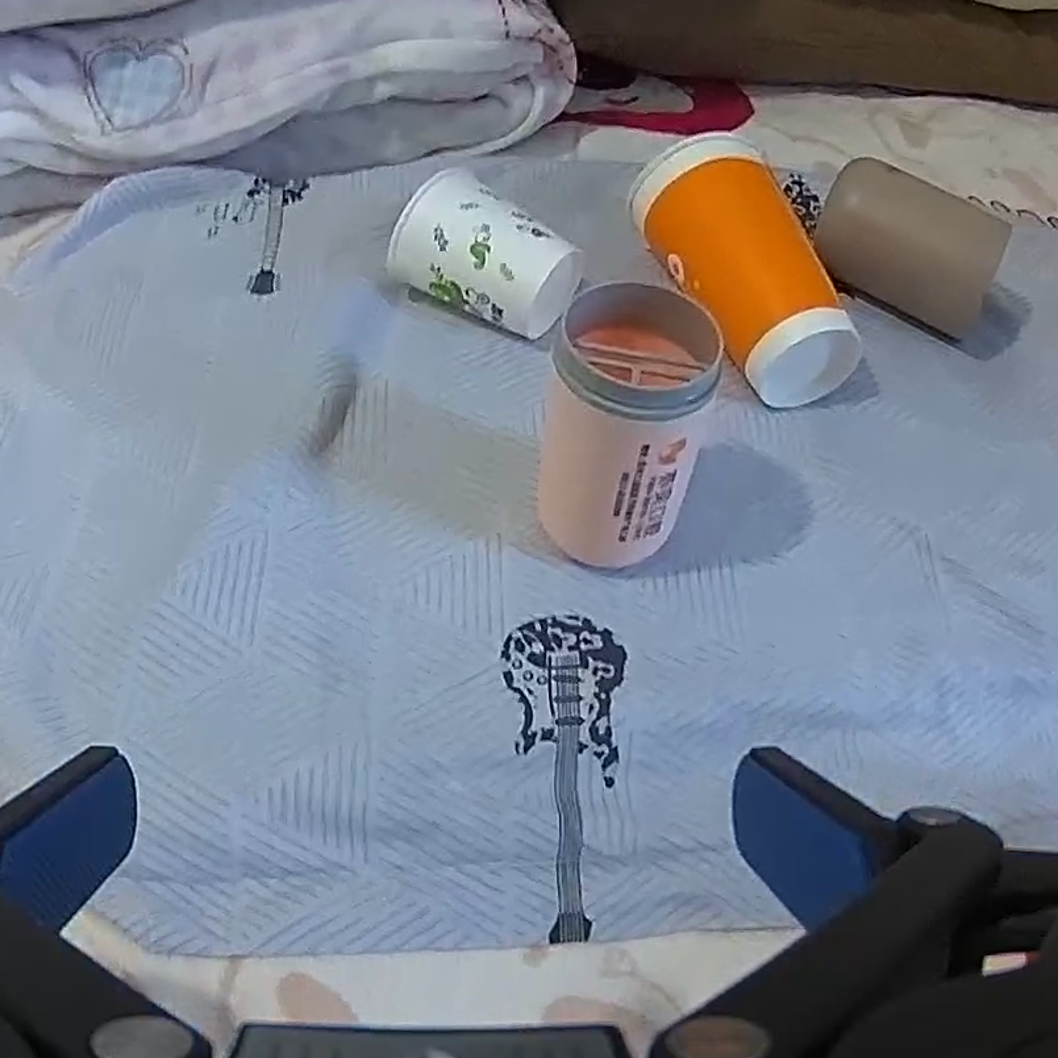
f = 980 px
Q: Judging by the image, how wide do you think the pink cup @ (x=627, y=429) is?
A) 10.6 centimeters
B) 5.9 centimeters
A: B
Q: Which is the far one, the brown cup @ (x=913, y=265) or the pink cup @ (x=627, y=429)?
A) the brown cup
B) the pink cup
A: A
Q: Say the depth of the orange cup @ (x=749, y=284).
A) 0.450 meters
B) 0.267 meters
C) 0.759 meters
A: A
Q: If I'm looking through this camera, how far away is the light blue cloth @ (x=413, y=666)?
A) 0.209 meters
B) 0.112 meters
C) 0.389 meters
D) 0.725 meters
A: C
